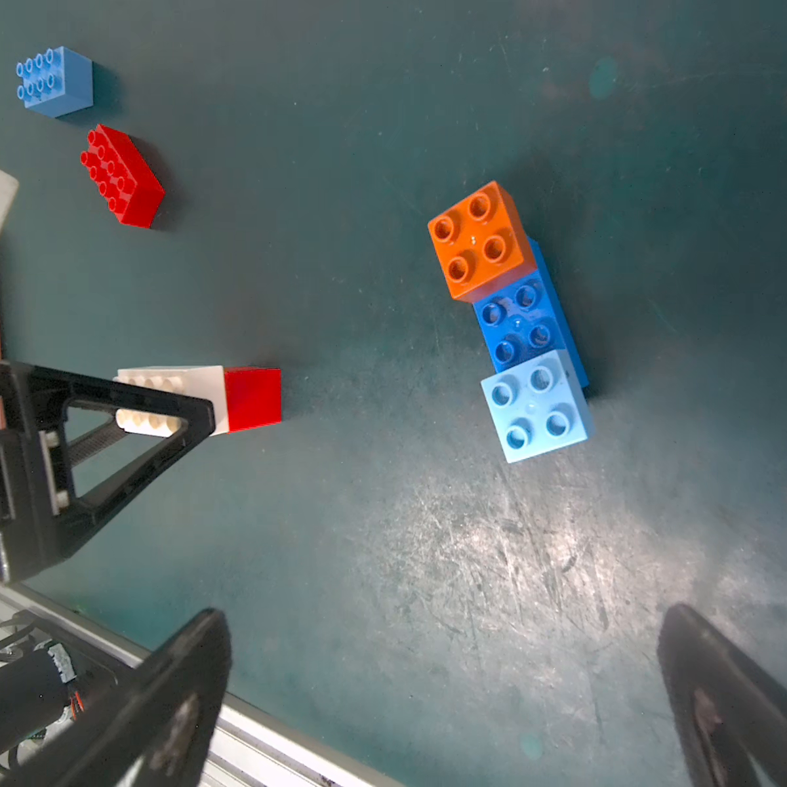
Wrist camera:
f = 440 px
1. If the photo were flipped vertically, which side would the light-blue brick seen at column 535, row 406 be on, right or left?
Right
2. Turn the picture a full 360 degrees. Is the longer red brick seen at column 122, row 176 now to the right or left of the orange brick seen at column 477, row 239?
Left
3. Which image half, right or left, should the arm drop a lid in so it is on the other side from the longer red brick seen at column 122, row 176?
Right
4. Which way should the wrist camera pan, left or right, to push the light-blue brick seen at column 535, row 406 out of the image soonest?
Left
